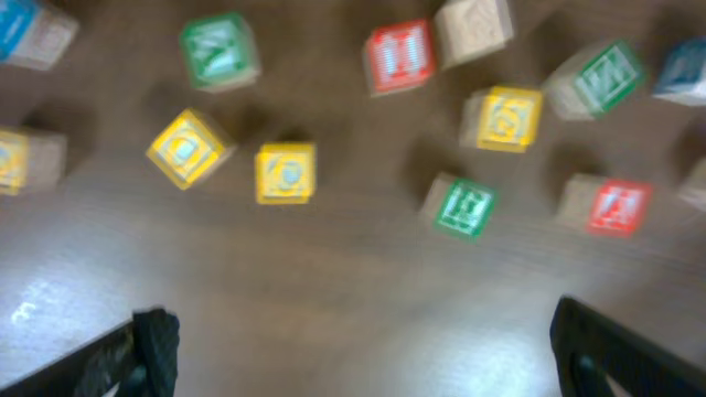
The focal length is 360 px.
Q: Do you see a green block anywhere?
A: yes
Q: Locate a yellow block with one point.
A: (286, 172)
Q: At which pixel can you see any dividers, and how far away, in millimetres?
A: no dividers visible
